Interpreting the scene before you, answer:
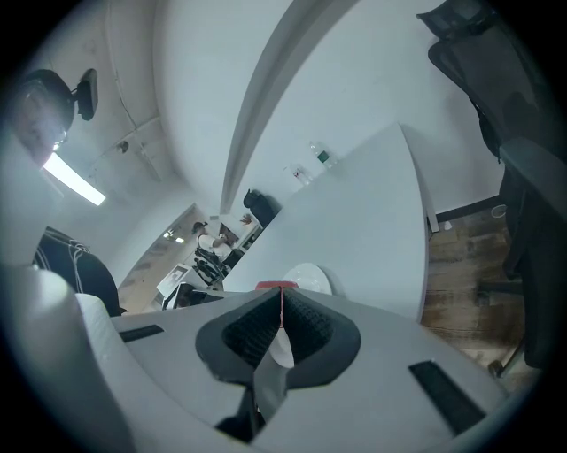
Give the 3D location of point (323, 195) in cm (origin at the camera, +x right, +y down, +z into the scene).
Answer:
(16.5, -11.8, 52.6)

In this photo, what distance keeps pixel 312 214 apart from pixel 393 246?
0.337 metres

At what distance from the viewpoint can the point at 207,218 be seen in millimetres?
2950

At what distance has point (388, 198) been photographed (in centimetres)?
20.8

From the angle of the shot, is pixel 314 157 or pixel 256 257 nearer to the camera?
pixel 256 257

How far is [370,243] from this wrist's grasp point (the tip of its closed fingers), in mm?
156

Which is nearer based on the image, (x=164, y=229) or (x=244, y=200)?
(x=244, y=200)

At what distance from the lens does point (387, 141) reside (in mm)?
381

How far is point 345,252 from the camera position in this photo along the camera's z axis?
0.680 ft

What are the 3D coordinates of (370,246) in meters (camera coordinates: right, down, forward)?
(0.128, 0.033, 0.175)

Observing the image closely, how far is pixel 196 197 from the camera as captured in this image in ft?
9.111

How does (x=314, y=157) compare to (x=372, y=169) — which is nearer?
(x=372, y=169)

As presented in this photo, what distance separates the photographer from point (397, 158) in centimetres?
26.1

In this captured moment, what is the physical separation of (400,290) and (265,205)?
1.525 meters

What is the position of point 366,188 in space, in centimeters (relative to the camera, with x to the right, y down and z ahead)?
(20.7, -9.0, 29.8)

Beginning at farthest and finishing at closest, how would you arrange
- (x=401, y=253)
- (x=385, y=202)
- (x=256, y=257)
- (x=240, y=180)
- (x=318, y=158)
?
(x=240, y=180)
(x=318, y=158)
(x=256, y=257)
(x=385, y=202)
(x=401, y=253)

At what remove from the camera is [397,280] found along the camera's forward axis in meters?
0.109

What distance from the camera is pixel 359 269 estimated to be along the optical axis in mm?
163

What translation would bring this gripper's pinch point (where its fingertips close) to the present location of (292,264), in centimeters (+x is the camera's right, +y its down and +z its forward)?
(3.0, 4.5, 21.2)

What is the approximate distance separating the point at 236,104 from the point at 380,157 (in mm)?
930

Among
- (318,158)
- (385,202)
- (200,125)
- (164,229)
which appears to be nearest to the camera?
(385,202)

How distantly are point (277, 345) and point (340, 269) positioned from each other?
0.149m

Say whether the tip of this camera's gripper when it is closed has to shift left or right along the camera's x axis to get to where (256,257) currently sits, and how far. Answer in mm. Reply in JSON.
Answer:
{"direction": "left", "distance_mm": 125}

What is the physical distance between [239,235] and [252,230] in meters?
1.341

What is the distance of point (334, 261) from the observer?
214 mm

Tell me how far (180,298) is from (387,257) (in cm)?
28.5

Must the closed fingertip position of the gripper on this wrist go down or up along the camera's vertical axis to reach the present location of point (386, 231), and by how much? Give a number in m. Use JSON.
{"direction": "up", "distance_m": 0.043}
